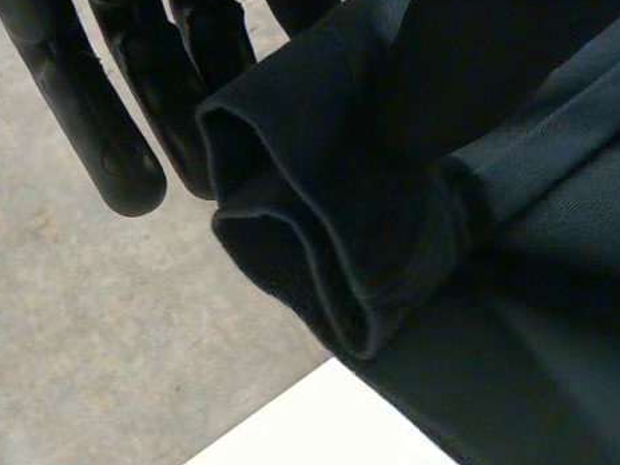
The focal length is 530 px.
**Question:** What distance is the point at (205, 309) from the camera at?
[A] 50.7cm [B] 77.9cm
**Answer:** B

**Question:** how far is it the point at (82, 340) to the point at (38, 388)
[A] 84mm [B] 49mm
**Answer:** A

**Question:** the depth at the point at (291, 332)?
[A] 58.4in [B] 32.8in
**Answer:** B

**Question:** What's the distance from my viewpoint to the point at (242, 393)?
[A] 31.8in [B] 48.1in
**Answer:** A

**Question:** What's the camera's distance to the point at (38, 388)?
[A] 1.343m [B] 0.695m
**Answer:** B

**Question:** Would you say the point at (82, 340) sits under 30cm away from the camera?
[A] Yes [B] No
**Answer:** B

